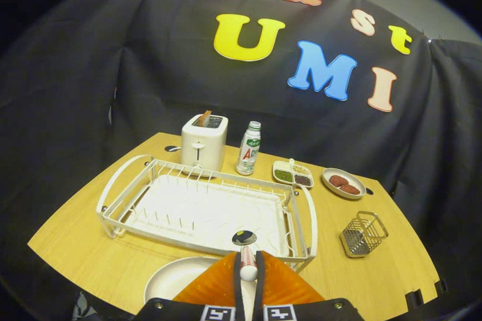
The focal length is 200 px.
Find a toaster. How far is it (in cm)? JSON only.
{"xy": [204, 141], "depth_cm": 51.2}
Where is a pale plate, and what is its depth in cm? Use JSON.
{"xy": [175, 278], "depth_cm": 26.2}
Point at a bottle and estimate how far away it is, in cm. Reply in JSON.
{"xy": [249, 147], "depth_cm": 58.7}
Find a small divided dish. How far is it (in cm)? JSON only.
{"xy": [293, 174], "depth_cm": 70.3}
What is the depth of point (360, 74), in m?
0.787
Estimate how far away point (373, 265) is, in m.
0.362
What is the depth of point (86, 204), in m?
0.350
